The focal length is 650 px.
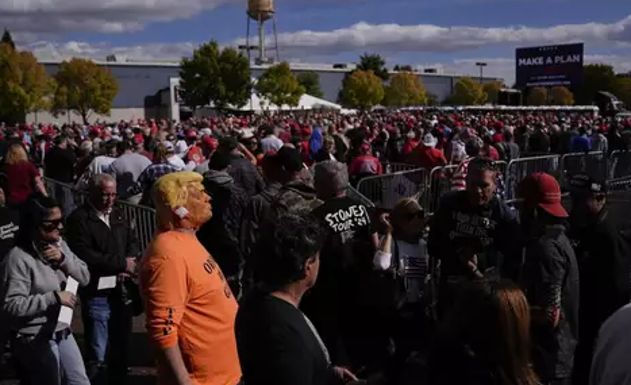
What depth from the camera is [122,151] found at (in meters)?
11.8

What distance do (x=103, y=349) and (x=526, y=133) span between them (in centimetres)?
1926

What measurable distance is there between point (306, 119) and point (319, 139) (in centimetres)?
2282

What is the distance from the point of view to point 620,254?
4229mm

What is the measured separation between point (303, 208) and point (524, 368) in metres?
2.64

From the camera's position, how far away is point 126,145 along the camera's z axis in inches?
481

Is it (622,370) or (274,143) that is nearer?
(622,370)

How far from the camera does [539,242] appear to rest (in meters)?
3.91

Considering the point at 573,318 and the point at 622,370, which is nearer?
the point at 622,370

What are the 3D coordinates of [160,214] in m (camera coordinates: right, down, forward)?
(-0.79, 0.11, 3.32)

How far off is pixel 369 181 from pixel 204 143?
3150 mm

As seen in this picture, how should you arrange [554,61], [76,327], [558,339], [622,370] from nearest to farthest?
[622,370]
[558,339]
[76,327]
[554,61]

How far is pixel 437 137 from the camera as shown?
20015 millimetres

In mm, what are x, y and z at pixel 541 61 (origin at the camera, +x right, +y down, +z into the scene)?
(15994, -9278, 46304)

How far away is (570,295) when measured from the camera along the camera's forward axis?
3.95 metres

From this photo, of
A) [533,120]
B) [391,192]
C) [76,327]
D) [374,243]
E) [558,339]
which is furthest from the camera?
[533,120]

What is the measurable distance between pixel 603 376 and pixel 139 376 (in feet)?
16.8

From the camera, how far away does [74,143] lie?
1667cm

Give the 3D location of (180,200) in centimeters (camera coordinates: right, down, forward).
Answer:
(-69, 4, 332)

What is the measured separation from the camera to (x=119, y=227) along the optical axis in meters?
5.04

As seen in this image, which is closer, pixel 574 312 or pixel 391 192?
pixel 574 312

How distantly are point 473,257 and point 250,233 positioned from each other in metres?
2.19

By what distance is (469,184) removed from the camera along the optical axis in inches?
194
